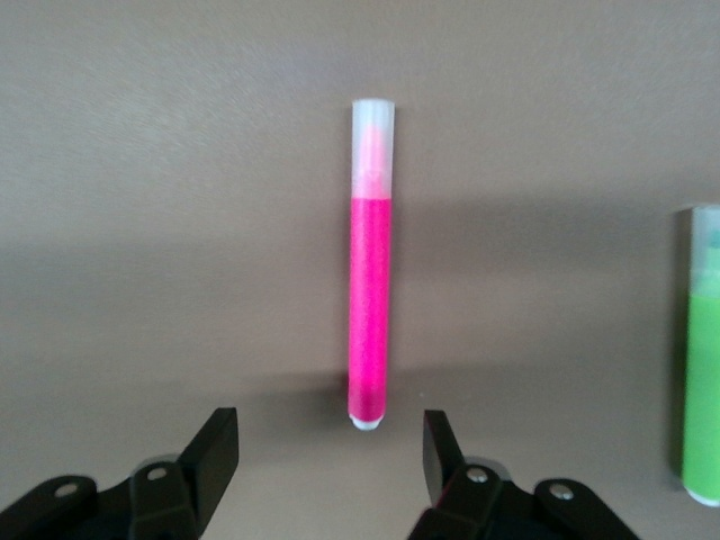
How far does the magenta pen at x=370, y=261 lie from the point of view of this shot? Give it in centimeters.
~16.9 cm

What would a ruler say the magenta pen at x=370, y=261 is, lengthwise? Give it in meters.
~0.132 m

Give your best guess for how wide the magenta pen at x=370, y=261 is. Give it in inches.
~0.6 in

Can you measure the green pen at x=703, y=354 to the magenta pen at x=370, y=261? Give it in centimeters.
~14.2 cm

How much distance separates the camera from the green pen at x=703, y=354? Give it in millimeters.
~177 mm

